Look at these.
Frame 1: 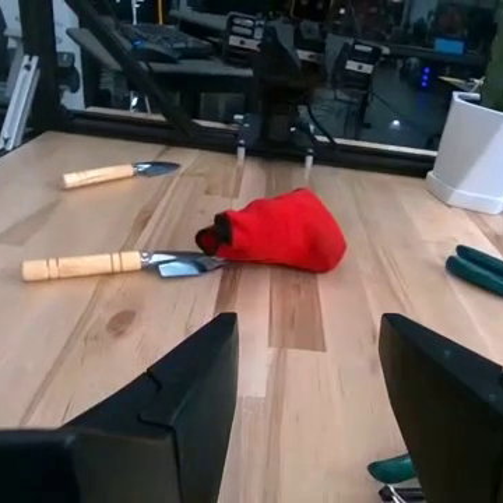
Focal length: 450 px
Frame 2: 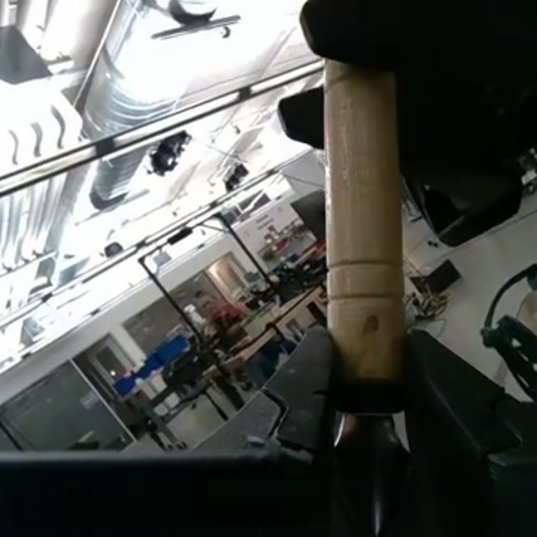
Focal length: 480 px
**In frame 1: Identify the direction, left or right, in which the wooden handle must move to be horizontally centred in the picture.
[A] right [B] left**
A

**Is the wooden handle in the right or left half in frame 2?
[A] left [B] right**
B

